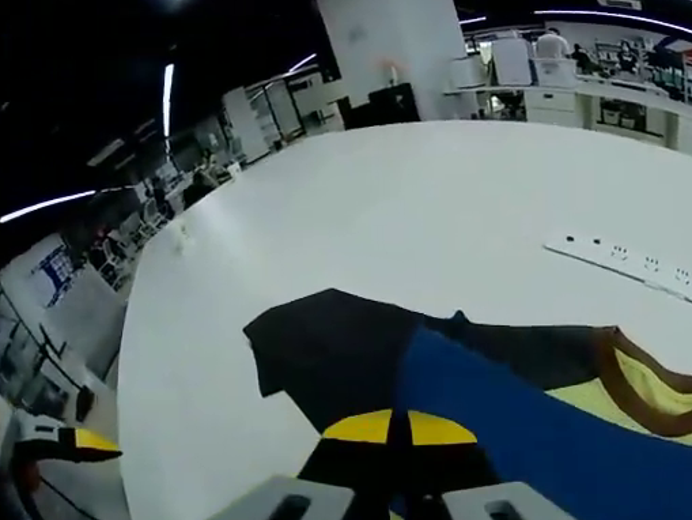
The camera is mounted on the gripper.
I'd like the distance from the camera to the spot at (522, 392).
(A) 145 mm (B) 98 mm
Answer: A
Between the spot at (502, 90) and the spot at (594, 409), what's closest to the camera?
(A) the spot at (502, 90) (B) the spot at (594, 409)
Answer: B
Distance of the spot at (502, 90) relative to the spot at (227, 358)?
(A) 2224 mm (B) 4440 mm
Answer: A
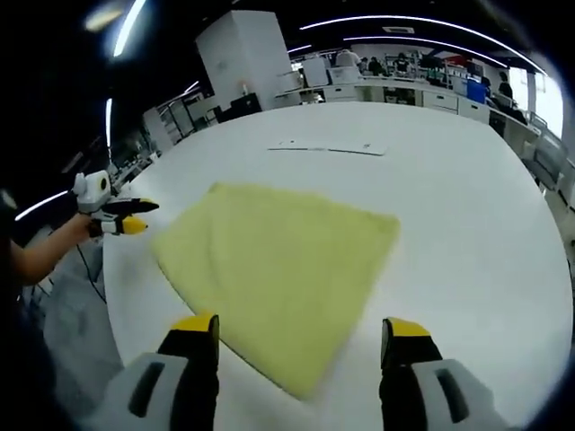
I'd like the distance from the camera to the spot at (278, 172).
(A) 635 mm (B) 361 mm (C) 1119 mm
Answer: B
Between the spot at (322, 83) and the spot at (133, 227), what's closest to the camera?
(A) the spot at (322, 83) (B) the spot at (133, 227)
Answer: B
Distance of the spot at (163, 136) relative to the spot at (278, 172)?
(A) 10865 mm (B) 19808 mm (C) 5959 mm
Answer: C
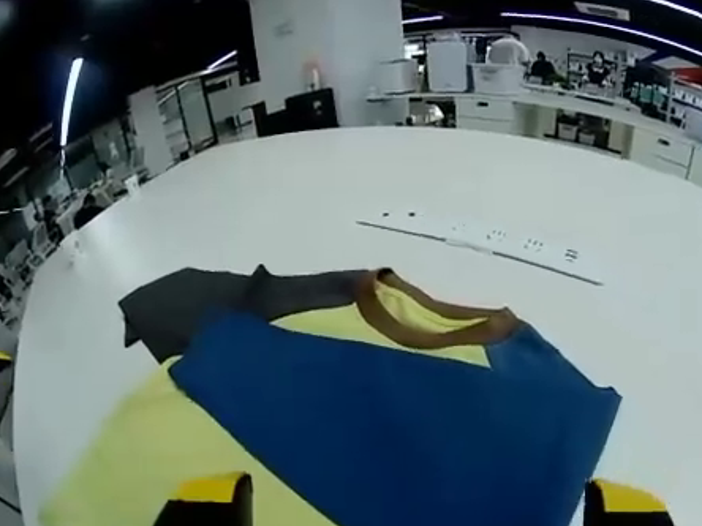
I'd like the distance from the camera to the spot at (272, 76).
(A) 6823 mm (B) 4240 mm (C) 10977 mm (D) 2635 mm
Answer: D
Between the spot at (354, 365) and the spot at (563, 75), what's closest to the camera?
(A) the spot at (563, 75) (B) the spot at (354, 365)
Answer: B
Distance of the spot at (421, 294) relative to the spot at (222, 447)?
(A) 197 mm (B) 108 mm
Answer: A
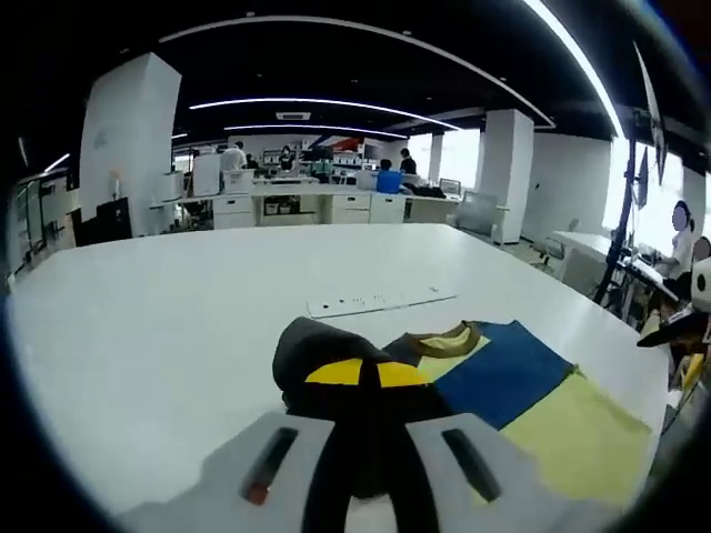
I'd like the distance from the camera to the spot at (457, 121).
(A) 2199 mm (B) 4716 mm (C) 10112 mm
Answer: B
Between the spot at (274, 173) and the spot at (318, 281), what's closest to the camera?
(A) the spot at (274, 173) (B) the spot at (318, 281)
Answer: B
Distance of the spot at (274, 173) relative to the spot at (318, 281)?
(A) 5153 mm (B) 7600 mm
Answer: A
